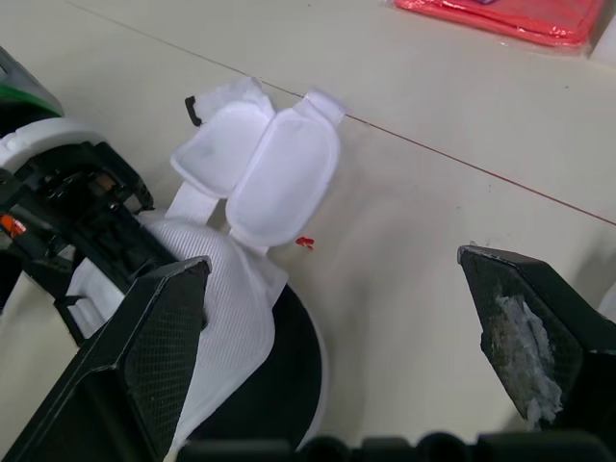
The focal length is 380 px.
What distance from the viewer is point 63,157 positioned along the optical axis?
16.5 cm

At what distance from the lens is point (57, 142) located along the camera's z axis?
16.4 cm

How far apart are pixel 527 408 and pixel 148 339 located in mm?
73

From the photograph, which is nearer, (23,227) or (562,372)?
(562,372)

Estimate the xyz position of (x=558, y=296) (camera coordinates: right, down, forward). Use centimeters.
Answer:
(4.5, 1.1, 6.7)

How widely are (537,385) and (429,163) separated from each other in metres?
0.265

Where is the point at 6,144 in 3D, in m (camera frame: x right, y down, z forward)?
(-0.123, -0.036, 0.151)

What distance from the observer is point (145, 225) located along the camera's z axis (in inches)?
7.06

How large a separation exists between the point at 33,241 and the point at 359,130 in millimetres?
258

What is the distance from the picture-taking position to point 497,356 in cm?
8.3

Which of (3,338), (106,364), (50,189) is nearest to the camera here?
(106,364)

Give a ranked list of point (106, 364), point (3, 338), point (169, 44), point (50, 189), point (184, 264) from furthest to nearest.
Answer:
point (169, 44) > point (3, 338) > point (50, 189) > point (184, 264) > point (106, 364)

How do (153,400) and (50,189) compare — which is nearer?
(153,400)

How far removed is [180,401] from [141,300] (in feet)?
0.078

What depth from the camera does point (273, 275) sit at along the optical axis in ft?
0.636

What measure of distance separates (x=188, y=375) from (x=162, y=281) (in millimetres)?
23

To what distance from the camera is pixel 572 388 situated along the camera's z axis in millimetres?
61

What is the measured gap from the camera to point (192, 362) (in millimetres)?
86

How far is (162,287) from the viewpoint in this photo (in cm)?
7.6

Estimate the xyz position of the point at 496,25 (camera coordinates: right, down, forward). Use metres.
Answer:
(0.212, -0.237, 0.425)

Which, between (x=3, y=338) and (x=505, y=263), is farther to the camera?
(x=3, y=338)

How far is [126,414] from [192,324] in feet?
0.094

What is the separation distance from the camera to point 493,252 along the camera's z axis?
0.088 meters
